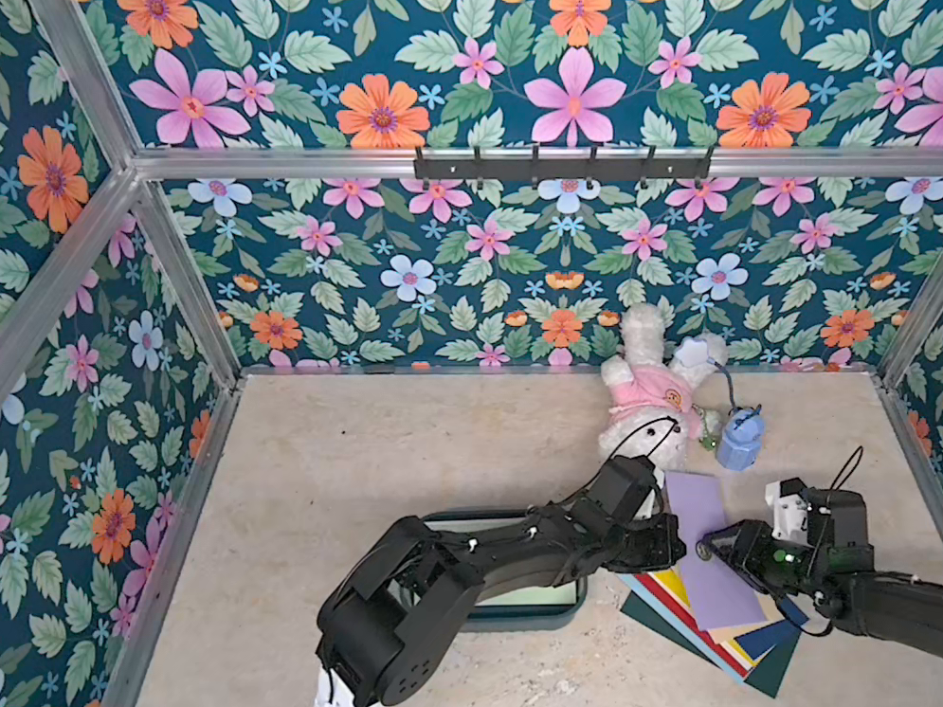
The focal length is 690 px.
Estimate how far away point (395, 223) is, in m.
1.036
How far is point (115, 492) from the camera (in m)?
0.956
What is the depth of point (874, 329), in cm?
120.4
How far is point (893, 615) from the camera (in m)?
0.636
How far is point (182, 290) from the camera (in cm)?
110.2
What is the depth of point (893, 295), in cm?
114.2
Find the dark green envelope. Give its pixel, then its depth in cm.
(768, 679), 88.7 cm
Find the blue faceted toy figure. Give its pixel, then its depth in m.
(744, 428), 1.030 m
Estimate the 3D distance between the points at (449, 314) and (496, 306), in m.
0.082
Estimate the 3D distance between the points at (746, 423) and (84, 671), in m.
0.957
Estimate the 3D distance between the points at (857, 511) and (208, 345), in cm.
103.1
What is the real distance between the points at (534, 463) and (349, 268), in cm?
42.7
